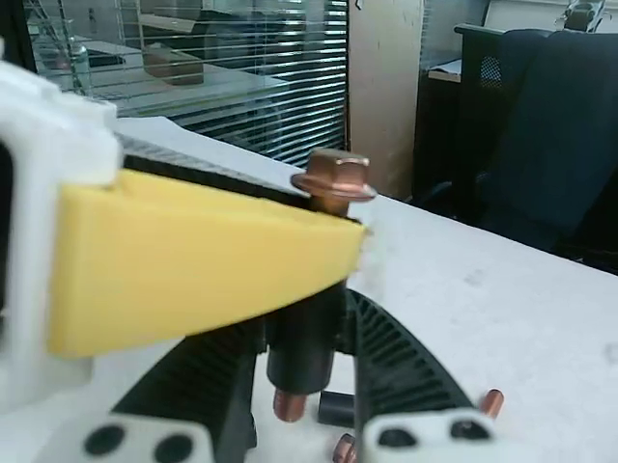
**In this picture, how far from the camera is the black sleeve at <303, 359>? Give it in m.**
0.119 m

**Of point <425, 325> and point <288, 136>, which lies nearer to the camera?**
point <425, 325>

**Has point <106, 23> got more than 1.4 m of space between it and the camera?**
no

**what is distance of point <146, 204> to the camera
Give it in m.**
0.064 m

